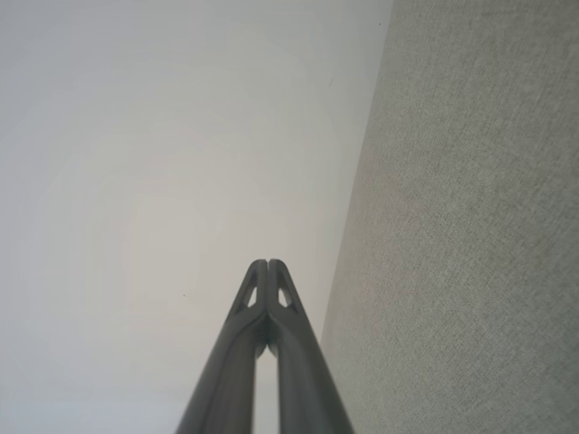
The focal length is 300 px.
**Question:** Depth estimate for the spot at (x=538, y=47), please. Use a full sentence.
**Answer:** The z-distance from the camera to the spot at (x=538, y=47) is 13.6 centimetres.

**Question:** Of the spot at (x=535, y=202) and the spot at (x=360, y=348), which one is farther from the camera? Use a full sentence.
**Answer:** Ranking the spot at (x=360, y=348) and the spot at (x=535, y=202) by depth, the farther comes out as the spot at (x=360, y=348).

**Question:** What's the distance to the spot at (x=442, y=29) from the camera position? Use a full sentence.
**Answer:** The distance from the camera to the spot at (x=442, y=29) is 20.8 centimetres.

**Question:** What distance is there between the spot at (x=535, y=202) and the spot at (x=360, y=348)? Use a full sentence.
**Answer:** The estimated distance from the spot at (x=360, y=348) to the spot at (x=535, y=202) is 26.1 centimetres.

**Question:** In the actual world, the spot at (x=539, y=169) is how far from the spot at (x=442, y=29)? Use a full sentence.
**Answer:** The spot at (x=539, y=169) and the spot at (x=442, y=29) sit about 12.9 centimetres from each other.

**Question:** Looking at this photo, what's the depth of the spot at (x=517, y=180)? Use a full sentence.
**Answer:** Measured from the camera, the spot at (x=517, y=180) is 14.9 centimetres away.

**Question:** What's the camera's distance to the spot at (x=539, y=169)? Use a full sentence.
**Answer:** The camera is separated from the spot at (x=539, y=169) by 13.8 centimetres.

